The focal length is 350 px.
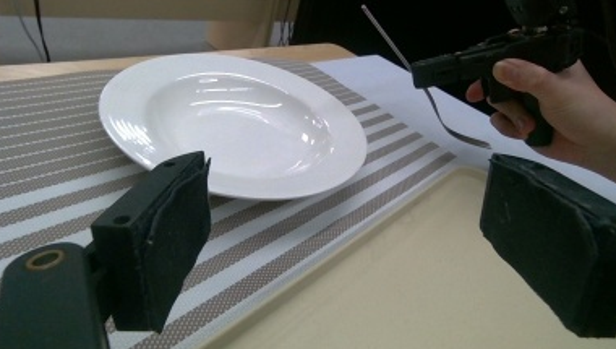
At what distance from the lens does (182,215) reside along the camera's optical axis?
0.083 m

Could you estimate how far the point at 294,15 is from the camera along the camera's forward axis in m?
1.953

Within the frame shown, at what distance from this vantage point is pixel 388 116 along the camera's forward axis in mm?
446

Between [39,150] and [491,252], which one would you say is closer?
[39,150]

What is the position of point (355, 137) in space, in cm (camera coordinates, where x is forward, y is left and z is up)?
(30.9, -4.2, 3.3)

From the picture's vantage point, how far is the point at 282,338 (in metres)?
0.185

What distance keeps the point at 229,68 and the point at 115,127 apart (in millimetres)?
150

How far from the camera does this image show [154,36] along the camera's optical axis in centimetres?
217.4

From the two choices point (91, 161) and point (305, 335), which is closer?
point (305, 335)

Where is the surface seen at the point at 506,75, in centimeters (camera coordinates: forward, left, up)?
(29.4, -16.9, 8.4)

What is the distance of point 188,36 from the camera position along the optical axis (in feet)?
7.580

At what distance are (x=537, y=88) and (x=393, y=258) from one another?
0.630 ft

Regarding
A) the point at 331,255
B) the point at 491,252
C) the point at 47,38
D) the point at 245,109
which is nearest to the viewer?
the point at 331,255

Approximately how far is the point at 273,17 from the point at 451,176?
5.800ft

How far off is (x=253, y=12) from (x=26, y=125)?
66.64 inches

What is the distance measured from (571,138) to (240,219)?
12.11 inches

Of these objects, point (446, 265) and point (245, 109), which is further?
point (245, 109)

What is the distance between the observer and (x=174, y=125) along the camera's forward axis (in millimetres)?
292

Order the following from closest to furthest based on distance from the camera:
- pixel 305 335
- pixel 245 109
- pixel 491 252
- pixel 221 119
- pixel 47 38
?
1. pixel 305 335
2. pixel 491 252
3. pixel 221 119
4. pixel 245 109
5. pixel 47 38

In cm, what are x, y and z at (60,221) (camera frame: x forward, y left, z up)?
(20.7, 14.6, -2.8)

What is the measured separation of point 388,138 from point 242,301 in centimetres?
26.2

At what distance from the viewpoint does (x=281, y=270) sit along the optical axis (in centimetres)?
22.2

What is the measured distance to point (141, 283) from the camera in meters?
0.068
